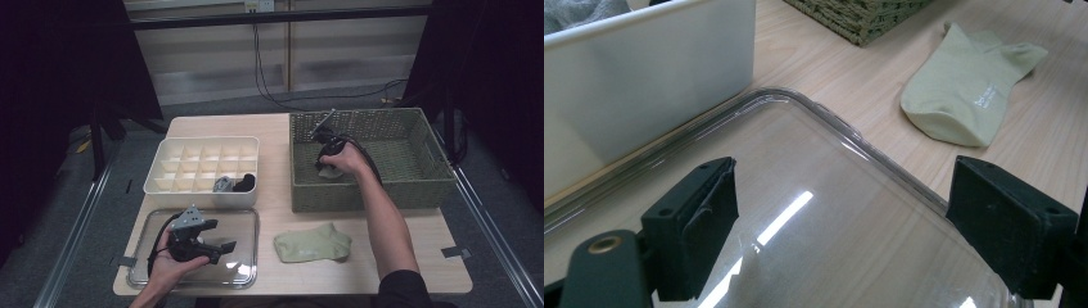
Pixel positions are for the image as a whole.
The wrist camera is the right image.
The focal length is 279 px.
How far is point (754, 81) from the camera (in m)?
0.21
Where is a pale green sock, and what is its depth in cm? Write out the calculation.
Location: (969, 86)
Opposite edges: (930, 56), (1006, 105)
Size in pixels = sqrt((1006 - 930)^2 + (105 - 56)^2) = 90 px
Real size: about 7.8 cm
Depth = focal length * real size / size in pixels = 279 * 7.8 / 90 = 24.2 cm
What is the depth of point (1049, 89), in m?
0.26
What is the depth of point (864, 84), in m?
0.22
